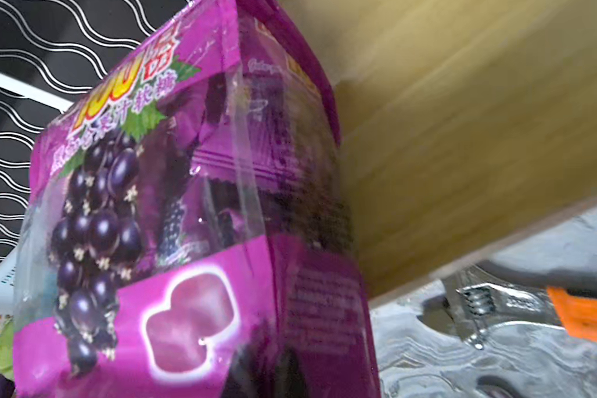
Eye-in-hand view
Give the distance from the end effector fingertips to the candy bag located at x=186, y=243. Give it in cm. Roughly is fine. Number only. 3
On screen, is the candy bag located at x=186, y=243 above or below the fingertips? above
